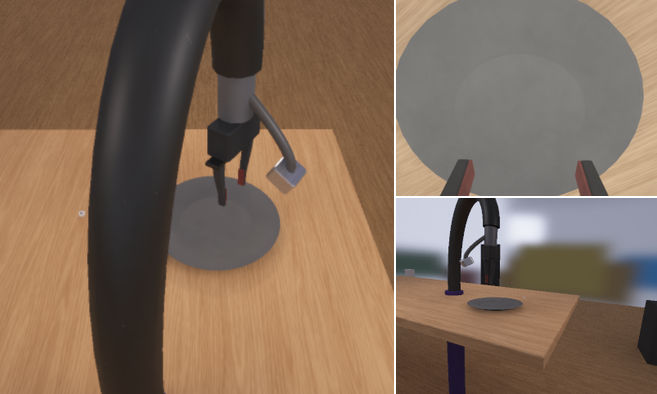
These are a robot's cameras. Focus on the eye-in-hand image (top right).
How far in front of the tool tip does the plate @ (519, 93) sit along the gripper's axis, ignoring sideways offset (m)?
0.087 m or so.

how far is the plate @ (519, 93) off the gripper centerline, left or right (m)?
0.006 m to the left, roughly.

